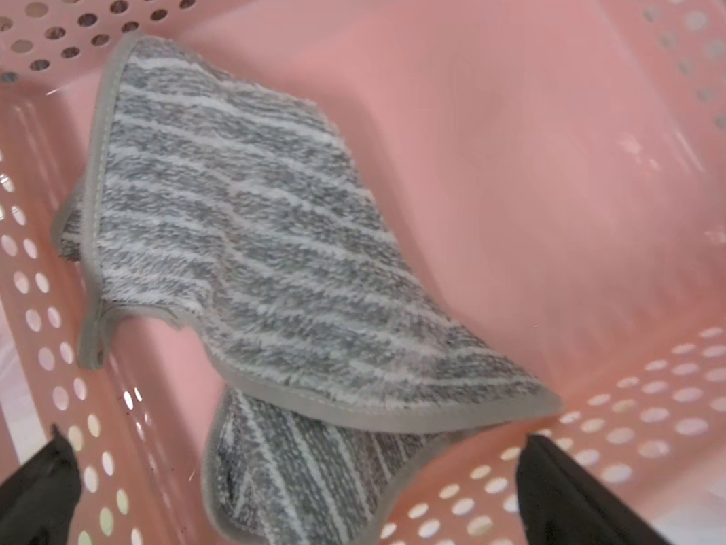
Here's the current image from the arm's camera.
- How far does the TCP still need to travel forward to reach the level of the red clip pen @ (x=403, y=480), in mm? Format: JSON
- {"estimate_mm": null}
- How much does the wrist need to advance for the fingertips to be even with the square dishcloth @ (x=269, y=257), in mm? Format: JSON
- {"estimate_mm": 80}
